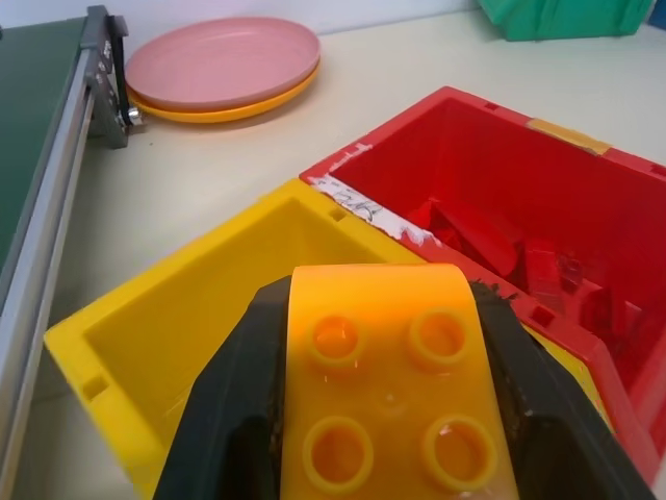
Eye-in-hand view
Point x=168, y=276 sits 160 mm from the camera.
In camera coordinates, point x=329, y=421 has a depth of 63 mm.
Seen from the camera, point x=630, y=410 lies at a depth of 125 mm.
